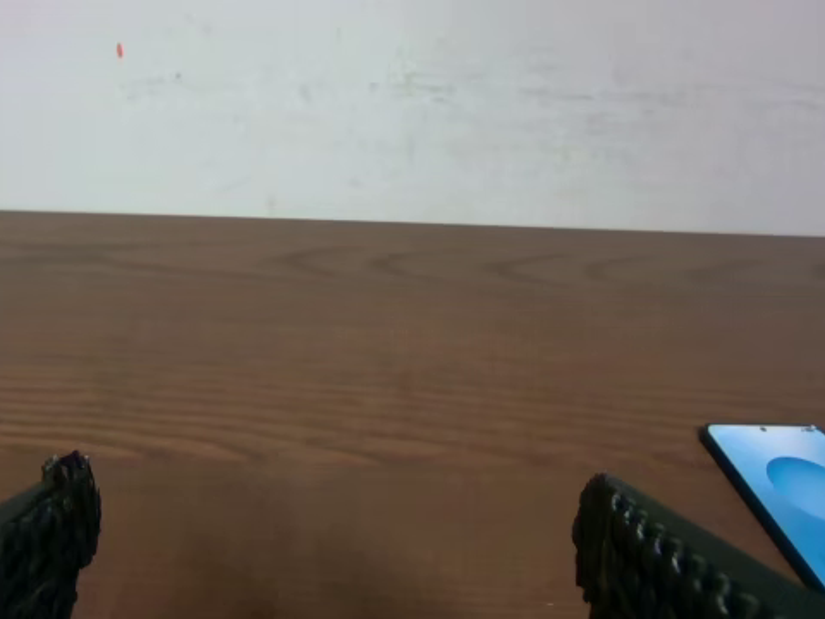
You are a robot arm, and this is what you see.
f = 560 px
need to line the fingers up with the phone at <812, 496>, which way, left or right? Right, that's it.
How far forward, along the gripper's axis, is the phone at <812, 496> from the tips of the jaws? About 15.3 centimeters along the axis.
